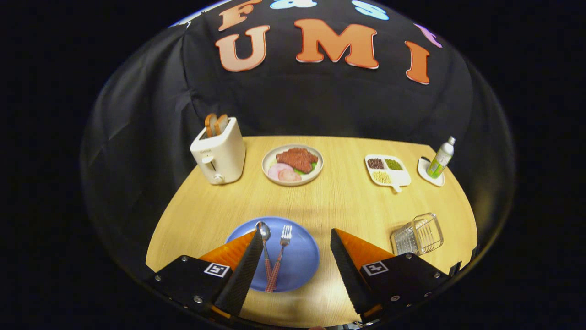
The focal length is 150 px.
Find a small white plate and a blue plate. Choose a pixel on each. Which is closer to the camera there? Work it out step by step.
Small white plate: pixel (269, 161), depth ≈ 54.0 cm
Blue plate: pixel (300, 261), depth ≈ 25.5 cm
Compare the depths: 25.5 < 54.0
Answer: blue plate
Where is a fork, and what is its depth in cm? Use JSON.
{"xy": [285, 235], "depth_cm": 31.1}
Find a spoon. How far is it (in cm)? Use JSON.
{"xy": [263, 227], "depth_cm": 31.7}
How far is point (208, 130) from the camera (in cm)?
39.9
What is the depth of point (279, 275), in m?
0.232
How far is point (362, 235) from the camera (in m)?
0.296
